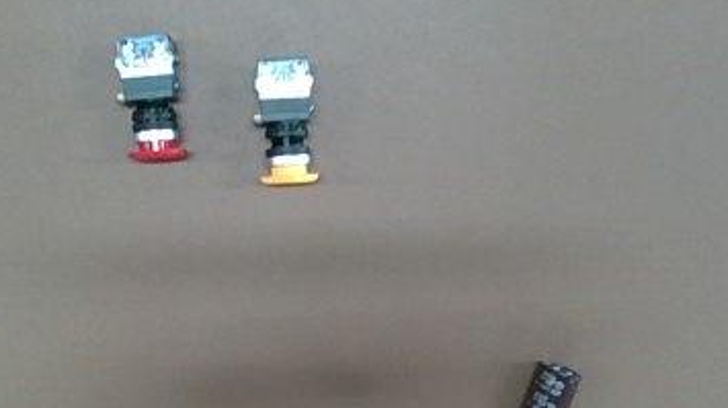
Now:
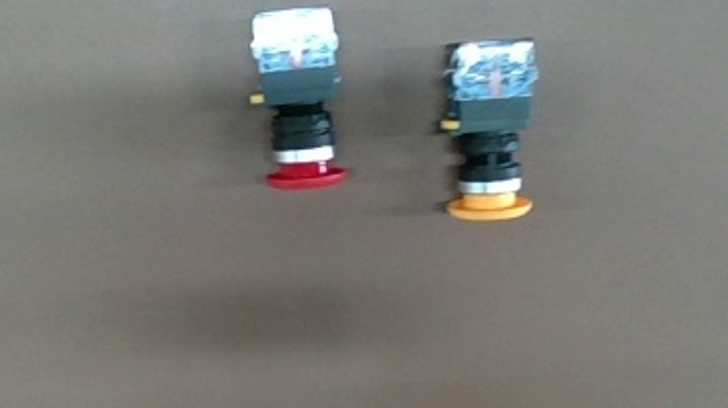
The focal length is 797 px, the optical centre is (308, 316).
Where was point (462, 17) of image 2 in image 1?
[267, 46]
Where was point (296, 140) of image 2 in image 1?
[147, 125]
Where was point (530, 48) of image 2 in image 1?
[306, 62]
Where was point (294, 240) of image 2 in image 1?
[154, 205]
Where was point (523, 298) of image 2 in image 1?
[326, 252]
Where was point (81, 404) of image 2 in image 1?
out of view
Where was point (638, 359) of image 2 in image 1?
[418, 302]
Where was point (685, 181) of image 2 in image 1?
[437, 165]
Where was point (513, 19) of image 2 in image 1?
[302, 48]
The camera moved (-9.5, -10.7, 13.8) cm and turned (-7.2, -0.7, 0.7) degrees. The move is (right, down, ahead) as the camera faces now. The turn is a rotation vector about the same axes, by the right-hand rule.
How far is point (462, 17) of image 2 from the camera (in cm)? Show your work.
Same point in image 1: (267, 46)
Lens distortion: small
With the camera's turn undone = (267, 46) rotated by (7.2, 0.7, -0.7) degrees = (271, -71)
Disparity in x = 271 − 462 = -191 px
Pixels from centre = 271 − 308 = -37 px
Depth = (focal length × move right − pixels from centre × move ahead) ÷ disparity = (797 × (-9.5) − (-37) × 13.8) ÷ (-191) = (-7571.5 − (-510.6)) ÷ (-191) = -7060.9 ÷ (-191) = 37.0 cm
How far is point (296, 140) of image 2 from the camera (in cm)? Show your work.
Same point in image 1: (147, 125)
Lens distortion: small
With the camera's turn undone = (147, 125) rotated by (7.2, 0.7, -0.7) degrees = (148, 18)
Disparity in x = 148 − 296 = -148 px
Pixels from centre = 148 − 308 = -160 px
Depth = (focal length × move right − pixels from centre × move ahead) ÷ disparity = (797 × (-9.5) − (-160) × 13.8) ÷ (-148) = (-7571.5 − (-2208)) ÷ (-148) = -5363.5 ÷ (-148) = 36.2 cm
